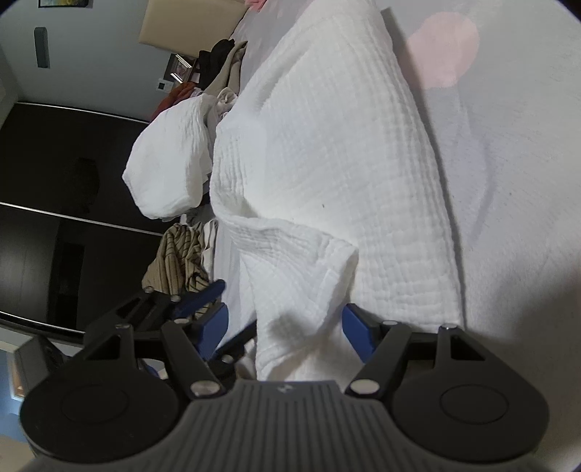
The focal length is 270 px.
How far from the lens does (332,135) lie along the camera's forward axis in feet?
0.480

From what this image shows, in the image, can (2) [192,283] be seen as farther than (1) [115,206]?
No

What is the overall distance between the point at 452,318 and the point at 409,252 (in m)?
0.034

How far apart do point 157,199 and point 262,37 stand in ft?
1.506

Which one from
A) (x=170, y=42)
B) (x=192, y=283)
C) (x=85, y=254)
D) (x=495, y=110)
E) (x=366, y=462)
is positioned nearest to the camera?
(x=366, y=462)

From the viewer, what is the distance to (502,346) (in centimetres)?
8.1

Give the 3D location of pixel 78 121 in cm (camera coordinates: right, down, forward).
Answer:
(-160.4, -94.5, 150.8)

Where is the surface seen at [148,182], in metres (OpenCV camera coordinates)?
(-0.279, -0.125, 0.505)

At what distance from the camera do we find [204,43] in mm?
1167

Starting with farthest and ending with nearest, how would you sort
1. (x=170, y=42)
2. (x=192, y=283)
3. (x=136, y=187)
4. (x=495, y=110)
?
1. (x=170, y=42)
2. (x=136, y=187)
3. (x=192, y=283)
4. (x=495, y=110)

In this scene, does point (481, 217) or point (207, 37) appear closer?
point (481, 217)

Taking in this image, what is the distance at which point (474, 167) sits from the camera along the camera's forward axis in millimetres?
105

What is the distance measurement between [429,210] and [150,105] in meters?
2.135

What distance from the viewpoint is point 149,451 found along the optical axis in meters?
0.031

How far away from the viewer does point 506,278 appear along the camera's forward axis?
8.6 centimetres

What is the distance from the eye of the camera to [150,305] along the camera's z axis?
7.13 inches

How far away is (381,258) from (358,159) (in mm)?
51

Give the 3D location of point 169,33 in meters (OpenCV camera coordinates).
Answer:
(-0.627, -1.159, 1.065)

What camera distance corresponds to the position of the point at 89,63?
1163mm

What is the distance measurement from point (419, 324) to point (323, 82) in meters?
0.150

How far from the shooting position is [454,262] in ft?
0.320

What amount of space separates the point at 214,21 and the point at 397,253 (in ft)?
5.045

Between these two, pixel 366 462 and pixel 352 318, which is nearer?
pixel 366 462
